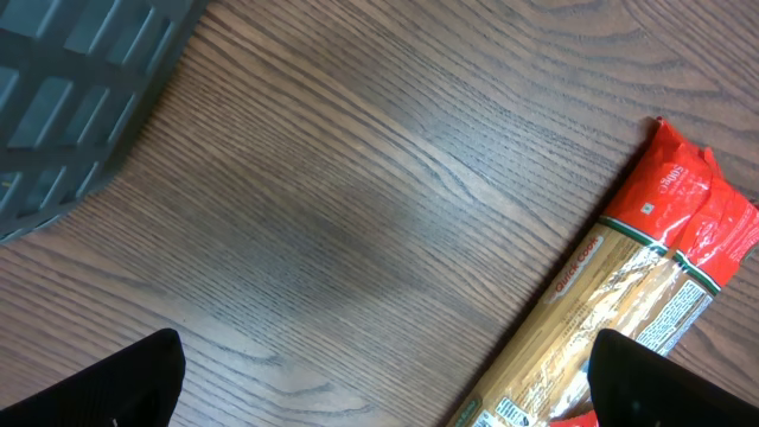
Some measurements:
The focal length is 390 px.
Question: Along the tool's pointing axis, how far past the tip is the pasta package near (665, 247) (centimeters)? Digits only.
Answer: 11.7

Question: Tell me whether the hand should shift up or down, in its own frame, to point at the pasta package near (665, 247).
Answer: down

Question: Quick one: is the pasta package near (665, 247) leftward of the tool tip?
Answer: No

